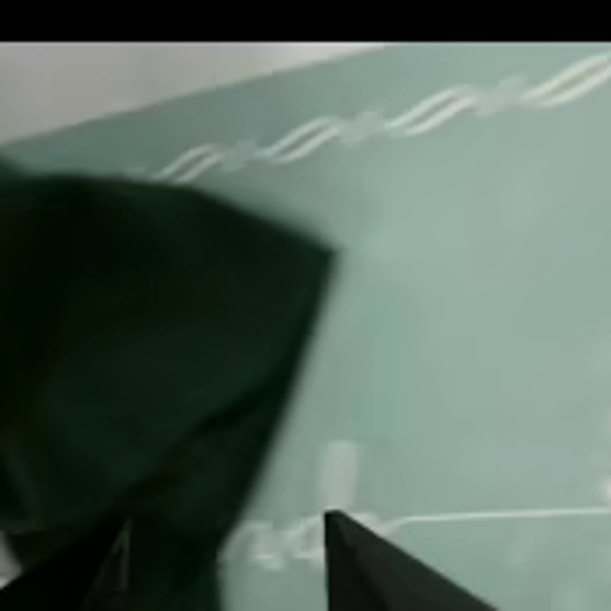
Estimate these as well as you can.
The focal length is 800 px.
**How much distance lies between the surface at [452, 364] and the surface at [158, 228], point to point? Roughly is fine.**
9 cm

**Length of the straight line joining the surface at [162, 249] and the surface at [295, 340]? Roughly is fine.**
5 cm

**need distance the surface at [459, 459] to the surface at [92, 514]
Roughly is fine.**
12 cm

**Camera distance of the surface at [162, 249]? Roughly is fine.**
24 cm

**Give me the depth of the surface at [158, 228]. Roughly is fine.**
24 cm

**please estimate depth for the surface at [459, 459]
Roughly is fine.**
24 cm

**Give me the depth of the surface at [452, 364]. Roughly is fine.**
24 cm

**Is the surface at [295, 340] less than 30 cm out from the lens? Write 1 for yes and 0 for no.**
1

